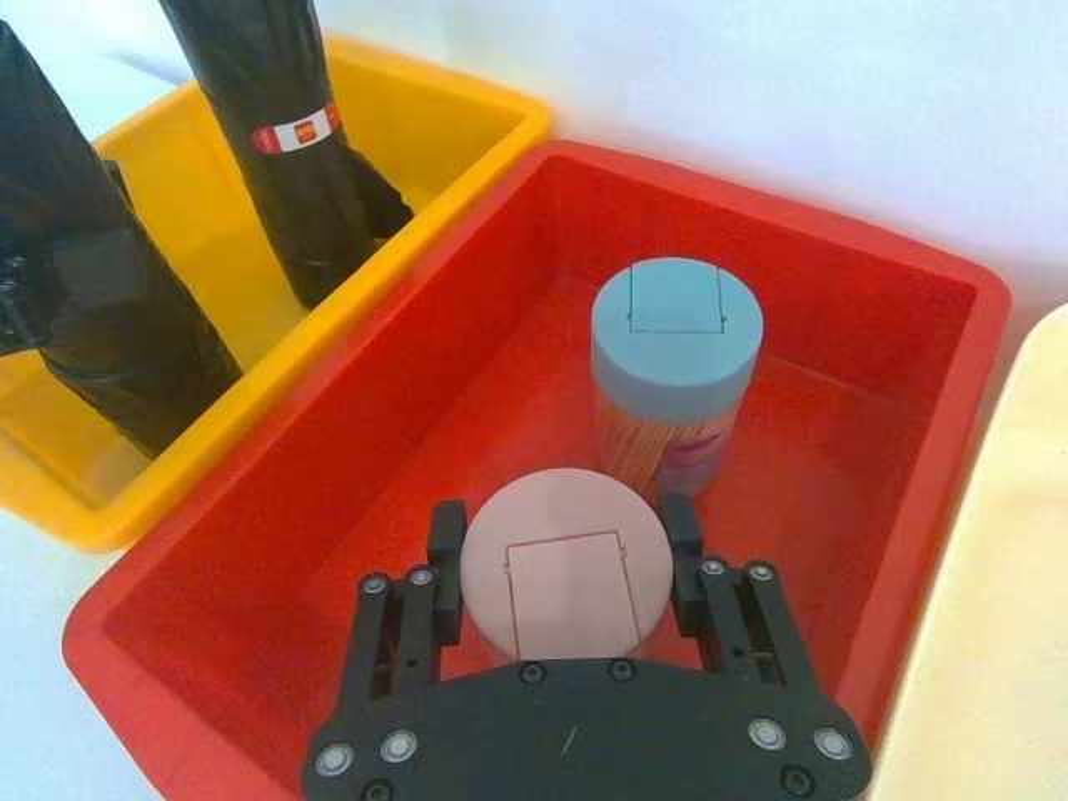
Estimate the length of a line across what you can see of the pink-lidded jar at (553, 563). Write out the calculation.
True size ≈ 4.8 cm
Opposite edges: (459, 566), (669, 560)
Apparent size = √((669 - 459)² + (566 - 560)²) = 210 px
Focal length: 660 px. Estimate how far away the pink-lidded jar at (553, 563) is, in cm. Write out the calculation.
Distance = focal length × true size / apparent size = 660 × 4.8 / 210 = 15.1 cm
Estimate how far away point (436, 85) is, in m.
0.300
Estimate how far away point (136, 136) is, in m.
0.301
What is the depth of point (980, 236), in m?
0.224
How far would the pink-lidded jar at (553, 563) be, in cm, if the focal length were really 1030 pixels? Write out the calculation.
Distance = focal length × true size / apparent size = 1030 × 4.8 / 210 = 23.5 cm
